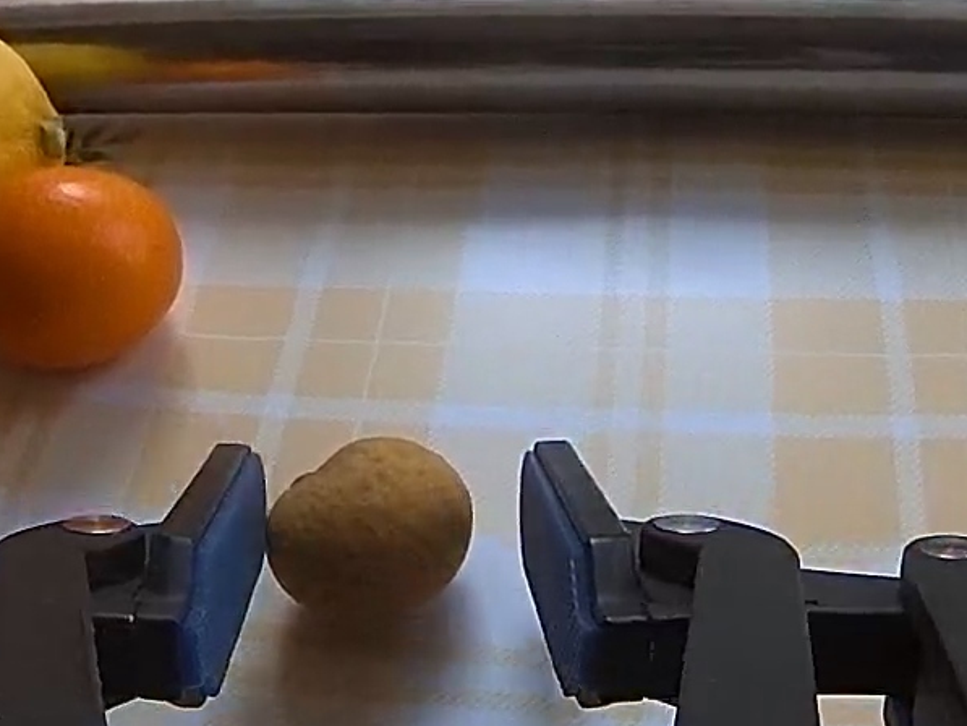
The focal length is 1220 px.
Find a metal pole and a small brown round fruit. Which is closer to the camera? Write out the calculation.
Metal pole: pixel (611, 42), depth ≈ 22.3 cm
Small brown round fruit: pixel (370, 521), depth ≈ 15.9 cm
Depths: 15.9 < 22.3
Closer to the camera: small brown round fruit
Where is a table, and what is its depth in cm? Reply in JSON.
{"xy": [881, 350], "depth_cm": 18.9}
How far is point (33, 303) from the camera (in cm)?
20.0
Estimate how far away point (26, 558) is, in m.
0.09
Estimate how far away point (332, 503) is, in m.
0.16
